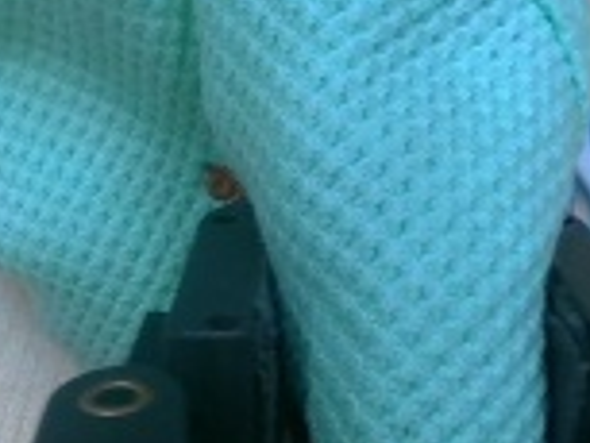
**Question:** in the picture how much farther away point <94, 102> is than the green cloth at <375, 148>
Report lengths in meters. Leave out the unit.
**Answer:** 0.025

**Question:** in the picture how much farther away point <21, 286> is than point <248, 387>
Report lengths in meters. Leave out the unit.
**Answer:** 0.062

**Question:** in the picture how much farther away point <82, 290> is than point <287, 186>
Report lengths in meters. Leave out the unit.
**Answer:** 0.024

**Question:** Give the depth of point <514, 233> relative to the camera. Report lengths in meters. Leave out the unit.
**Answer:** 0.080

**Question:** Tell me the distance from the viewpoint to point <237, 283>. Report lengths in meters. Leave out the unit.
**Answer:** 0.086

